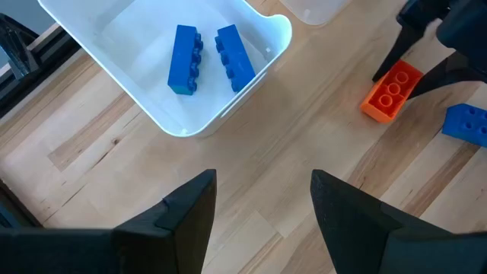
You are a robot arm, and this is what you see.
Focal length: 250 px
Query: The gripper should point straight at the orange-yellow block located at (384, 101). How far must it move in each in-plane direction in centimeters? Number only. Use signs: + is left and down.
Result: [-13.7, -0.4]
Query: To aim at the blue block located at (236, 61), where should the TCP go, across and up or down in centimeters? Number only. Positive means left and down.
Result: [+2.0, -4.5]
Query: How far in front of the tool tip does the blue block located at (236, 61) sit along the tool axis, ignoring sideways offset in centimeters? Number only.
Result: 16.4
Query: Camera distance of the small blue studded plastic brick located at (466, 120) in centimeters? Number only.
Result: 25.4
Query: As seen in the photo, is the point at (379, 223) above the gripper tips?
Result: no
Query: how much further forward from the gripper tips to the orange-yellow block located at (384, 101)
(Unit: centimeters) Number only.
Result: 16.2
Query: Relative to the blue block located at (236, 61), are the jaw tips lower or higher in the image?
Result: lower
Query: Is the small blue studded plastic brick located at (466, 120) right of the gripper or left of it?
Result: right
